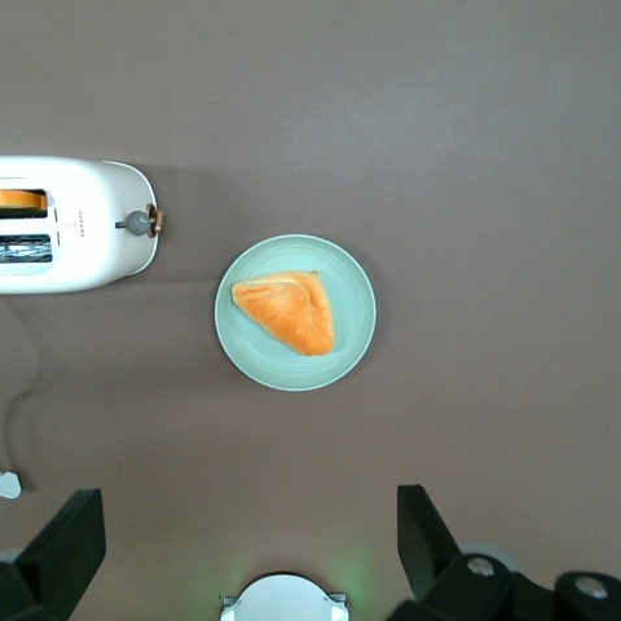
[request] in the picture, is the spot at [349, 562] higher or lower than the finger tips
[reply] lower
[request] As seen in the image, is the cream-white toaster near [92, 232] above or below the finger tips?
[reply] above
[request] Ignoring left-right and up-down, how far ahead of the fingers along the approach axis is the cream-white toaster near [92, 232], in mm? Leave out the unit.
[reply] 318
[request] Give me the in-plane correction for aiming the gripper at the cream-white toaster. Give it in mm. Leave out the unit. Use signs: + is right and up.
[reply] (-172, 87)
